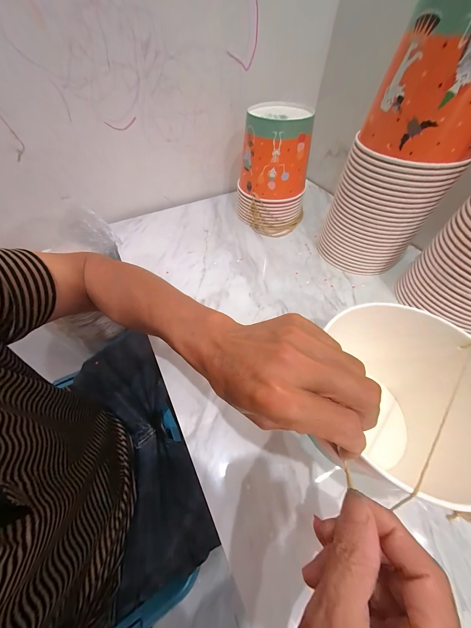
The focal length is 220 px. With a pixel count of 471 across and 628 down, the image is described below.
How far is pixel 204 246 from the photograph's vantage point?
49.2 cm

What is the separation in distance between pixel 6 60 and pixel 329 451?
0.731 m

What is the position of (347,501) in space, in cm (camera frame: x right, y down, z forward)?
(7.4, 12.3, 14.4)

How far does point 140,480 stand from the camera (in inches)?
15.27

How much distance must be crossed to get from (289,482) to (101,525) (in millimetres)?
244

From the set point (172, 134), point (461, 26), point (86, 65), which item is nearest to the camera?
point (461, 26)

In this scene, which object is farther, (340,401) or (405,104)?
(405,104)

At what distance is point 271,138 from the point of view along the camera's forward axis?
398 mm

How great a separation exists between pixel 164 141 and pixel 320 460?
2.227 feet

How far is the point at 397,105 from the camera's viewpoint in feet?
0.901

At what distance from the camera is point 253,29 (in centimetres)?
37.0

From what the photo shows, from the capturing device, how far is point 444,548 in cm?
22.7

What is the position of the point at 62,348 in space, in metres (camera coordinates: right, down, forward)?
(-0.568, 0.115, 0.722)

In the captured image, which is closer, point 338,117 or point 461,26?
point 461,26

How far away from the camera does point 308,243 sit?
20.00 inches

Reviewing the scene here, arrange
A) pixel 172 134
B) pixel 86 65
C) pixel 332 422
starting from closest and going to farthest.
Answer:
pixel 332 422 → pixel 86 65 → pixel 172 134

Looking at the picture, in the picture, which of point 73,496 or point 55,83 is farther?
point 55,83

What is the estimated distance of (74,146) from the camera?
0.449m

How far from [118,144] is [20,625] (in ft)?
2.220

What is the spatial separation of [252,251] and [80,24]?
0.447 m

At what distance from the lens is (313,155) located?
0.625 metres

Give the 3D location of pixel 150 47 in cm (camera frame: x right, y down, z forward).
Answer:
(-16.0, -50.1, 41.4)

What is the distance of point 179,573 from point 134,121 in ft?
2.837
